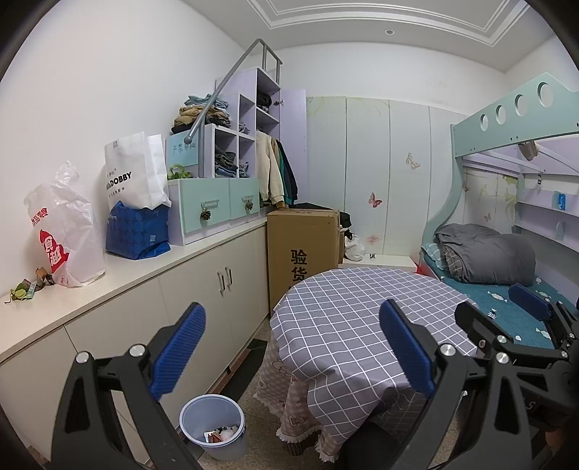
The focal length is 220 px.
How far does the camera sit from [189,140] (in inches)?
34.98

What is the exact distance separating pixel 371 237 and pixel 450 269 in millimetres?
840

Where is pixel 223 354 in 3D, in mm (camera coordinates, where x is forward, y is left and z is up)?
(1039, 361, -598)

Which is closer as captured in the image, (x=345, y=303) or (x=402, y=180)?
(x=345, y=303)

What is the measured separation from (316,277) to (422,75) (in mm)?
2214

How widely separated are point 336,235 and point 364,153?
935mm

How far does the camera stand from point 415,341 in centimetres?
7.6

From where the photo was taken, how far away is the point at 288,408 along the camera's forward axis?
0.426 metres

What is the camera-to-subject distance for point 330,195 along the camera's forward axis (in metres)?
1.977

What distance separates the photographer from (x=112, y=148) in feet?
2.037

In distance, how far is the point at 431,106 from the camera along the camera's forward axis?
149.1 cm

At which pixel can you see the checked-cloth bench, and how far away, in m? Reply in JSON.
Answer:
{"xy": [355, 325], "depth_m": 0.480}

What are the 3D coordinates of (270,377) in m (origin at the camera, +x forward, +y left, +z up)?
(0.577, 0.061, -0.409)

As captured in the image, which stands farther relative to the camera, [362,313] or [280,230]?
[280,230]

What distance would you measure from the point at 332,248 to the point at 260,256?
0.466 meters

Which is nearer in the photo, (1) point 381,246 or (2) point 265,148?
(2) point 265,148

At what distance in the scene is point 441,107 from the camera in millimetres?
1461

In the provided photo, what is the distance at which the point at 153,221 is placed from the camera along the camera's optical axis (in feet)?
2.505
